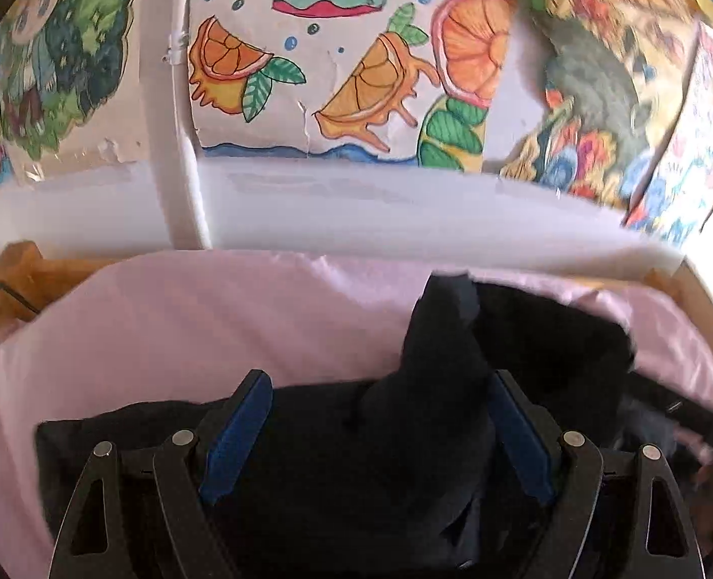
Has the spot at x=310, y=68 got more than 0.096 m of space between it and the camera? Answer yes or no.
Yes
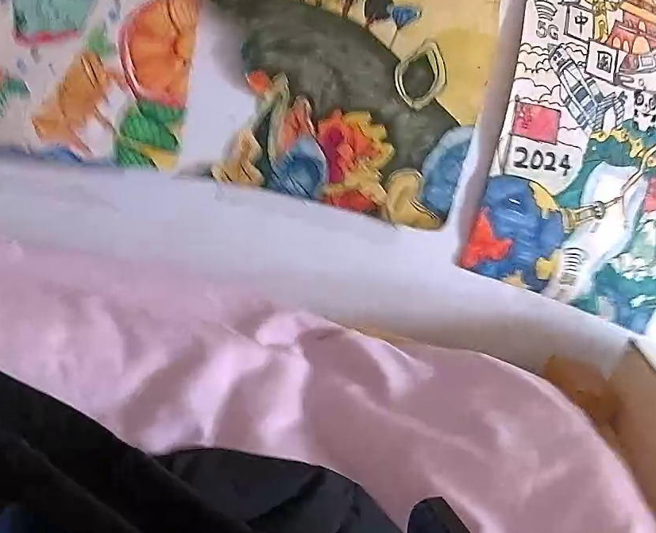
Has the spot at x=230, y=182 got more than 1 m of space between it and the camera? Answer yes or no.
No
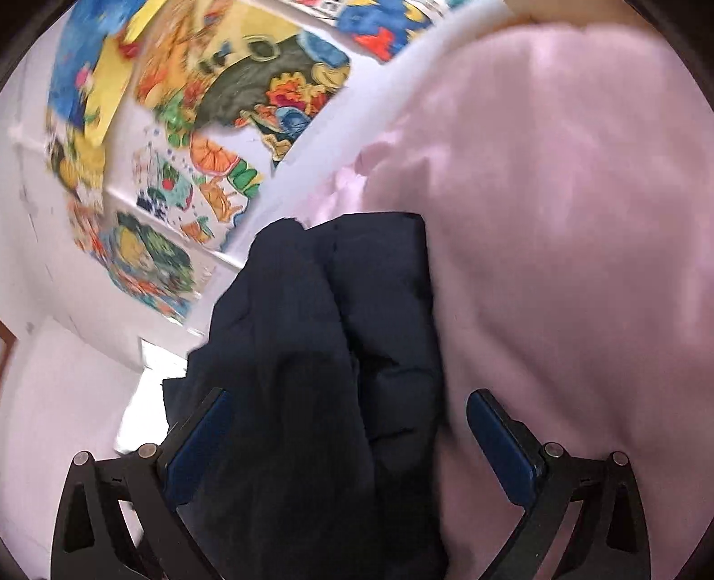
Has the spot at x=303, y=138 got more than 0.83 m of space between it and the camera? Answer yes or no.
No
